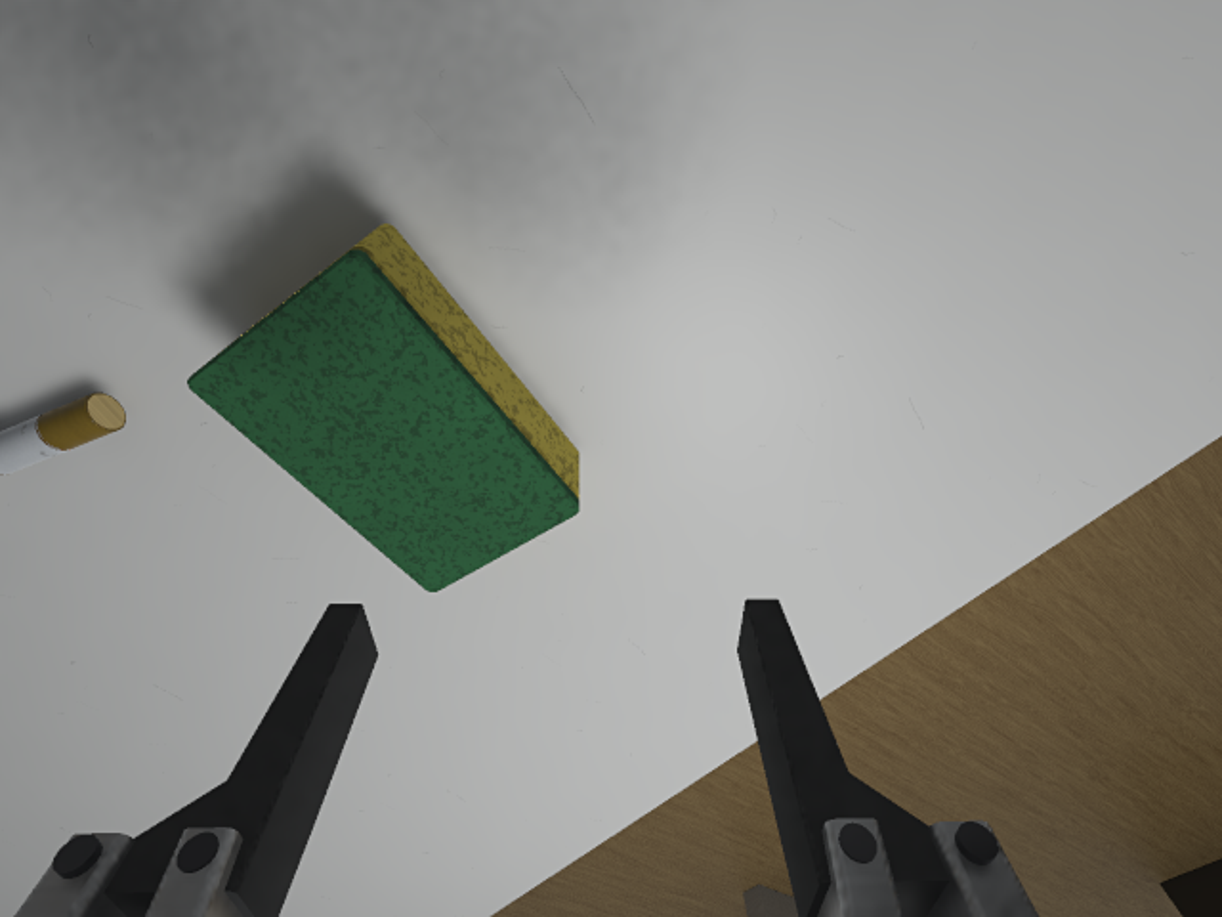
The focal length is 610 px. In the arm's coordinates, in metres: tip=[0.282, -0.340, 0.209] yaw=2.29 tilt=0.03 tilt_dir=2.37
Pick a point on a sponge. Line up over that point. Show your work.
Sponge: at (398, 415)
Going straight down, the gripper lands at: (566, 369)
Error right in the image: about -0.049 m
Error up in the image: about 0.003 m
Image right, in the arm's axes = (cos(yaw), sin(yaw)) = (cos(2.29), sin(2.29)) = (-0.659, 0.752)
Image up, in the arm's axes = (-sin(yaw), cos(yaw)) = (-0.752, -0.659)
Move = error right * image right + error up * image up = -0.049 * (-0.659, 0.752) + 0.003 * (-0.752, -0.659) = (0.030, -0.039) m
Goal = tip + move = (0.282, -0.340) + (0.030, -0.039) = (0.312, -0.379) m
Length of the move = sqrt(0.030^2 + (-0.039)^2) = 0.049 m
Lined up already (within 0.02 m)? 0.049 >= 0.02, so no
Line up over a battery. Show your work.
Battery: at (60, 430)
Going straight down, the gripper lands at: (566, 369)
Error right in the image: about -0.172 m
Error up in the image: about -0.013 m
Image right, in the arm's axes = (cos(yaw), sin(yaw)) = (cos(2.29), sin(2.29)) = (-0.659, 0.752)
Image up, in the arm's axes = (-sin(yaw), cos(yaw)) = (-0.752, -0.659)
Move = error right * image right + error up * image up = -0.172 * (-0.659, 0.752) + (-0.013) * (-0.752, -0.659) = (0.123, -0.121) m
Goal = tip + move = (0.282, -0.340) + (0.123, -0.121) = (0.405, -0.461) m
Length of the move = sqrt(0.123^2 + (-0.121)^2) = 0.173 m
Lined up already (within 0.02 m)? 0.173 >= 0.02, so no
